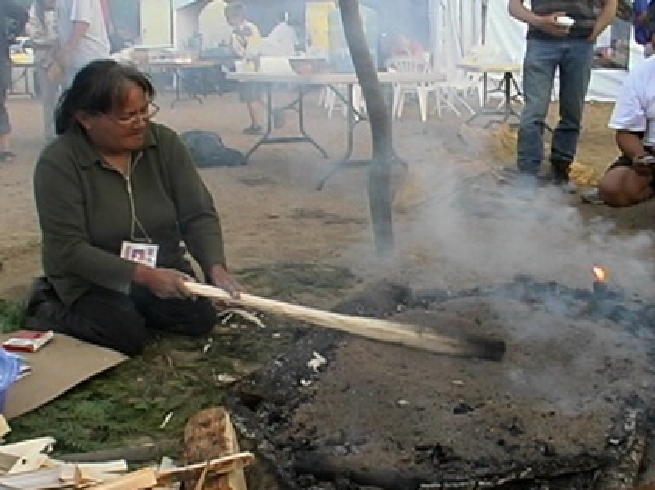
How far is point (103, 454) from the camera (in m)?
2.789
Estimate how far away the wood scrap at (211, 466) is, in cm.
223.4
